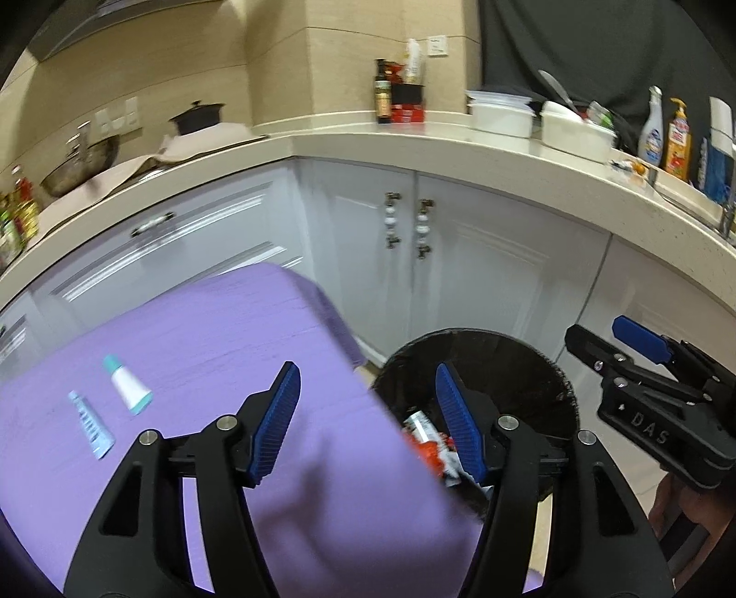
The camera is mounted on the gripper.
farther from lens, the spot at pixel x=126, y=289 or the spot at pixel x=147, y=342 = spot at pixel x=126, y=289
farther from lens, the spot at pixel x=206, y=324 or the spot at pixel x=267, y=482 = spot at pixel x=206, y=324
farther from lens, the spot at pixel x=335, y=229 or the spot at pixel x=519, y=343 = spot at pixel x=335, y=229
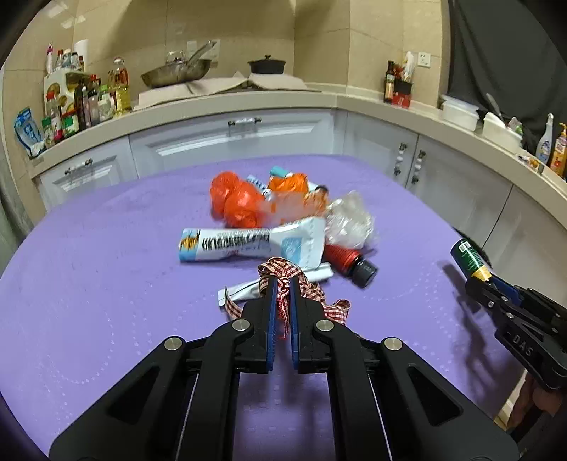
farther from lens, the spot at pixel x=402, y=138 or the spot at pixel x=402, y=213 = spot at pixel x=402, y=138
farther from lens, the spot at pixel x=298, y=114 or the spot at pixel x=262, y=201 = spot at pixel x=298, y=114
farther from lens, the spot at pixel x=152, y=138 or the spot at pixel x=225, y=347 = spot at pixel x=152, y=138
